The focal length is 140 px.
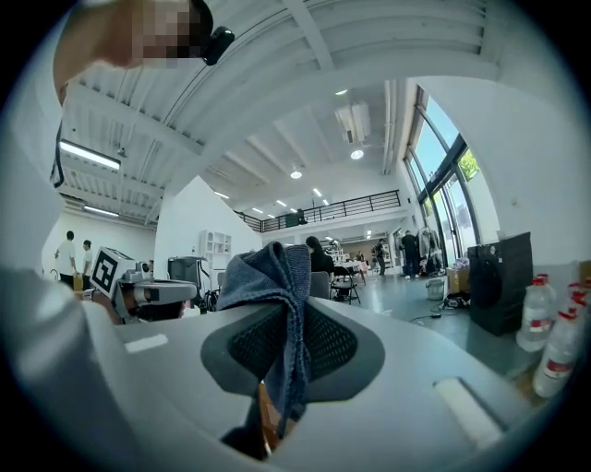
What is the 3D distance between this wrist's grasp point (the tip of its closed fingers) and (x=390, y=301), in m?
3.068

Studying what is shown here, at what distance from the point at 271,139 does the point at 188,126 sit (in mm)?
5021

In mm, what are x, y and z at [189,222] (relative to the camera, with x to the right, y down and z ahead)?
(-2873, -225, 3243)

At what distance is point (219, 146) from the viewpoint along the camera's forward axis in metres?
1.571

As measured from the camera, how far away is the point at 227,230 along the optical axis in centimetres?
460.2

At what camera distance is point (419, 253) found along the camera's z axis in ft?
11.750

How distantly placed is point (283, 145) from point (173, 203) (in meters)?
5.205

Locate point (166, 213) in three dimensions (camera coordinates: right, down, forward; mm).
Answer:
(-2904, -394, 2461)

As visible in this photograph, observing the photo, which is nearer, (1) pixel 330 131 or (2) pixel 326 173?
(1) pixel 330 131

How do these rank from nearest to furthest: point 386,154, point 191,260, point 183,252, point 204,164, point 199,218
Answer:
point 204,164 → point 191,260 → point 183,252 → point 199,218 → point 386,154

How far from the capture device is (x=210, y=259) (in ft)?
12.141

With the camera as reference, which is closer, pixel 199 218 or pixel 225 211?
pixel 199 218

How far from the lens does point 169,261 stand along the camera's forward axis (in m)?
2.244

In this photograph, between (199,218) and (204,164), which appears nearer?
(204,164)

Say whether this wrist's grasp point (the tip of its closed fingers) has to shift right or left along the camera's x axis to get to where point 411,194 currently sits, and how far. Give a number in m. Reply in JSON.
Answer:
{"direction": "right", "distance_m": 4.308}

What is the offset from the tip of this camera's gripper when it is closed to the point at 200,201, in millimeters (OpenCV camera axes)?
(-2903, -957, 3639)

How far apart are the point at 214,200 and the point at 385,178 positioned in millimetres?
7390

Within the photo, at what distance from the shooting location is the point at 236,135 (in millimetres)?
1439

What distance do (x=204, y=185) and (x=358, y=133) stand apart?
5727 mm

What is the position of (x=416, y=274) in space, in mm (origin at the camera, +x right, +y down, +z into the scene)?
(4048, 1457, 3719)

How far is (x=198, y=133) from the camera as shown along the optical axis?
145.0 centimetres

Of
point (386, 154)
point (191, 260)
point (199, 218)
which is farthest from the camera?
point (386, 154)

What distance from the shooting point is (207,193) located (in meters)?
4.075

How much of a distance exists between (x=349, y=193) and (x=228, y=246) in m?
5.910

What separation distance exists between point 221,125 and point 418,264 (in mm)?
6093

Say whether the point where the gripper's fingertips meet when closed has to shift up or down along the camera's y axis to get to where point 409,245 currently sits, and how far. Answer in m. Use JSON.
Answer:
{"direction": "down", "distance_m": 0.448}

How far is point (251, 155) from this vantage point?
6.424 m
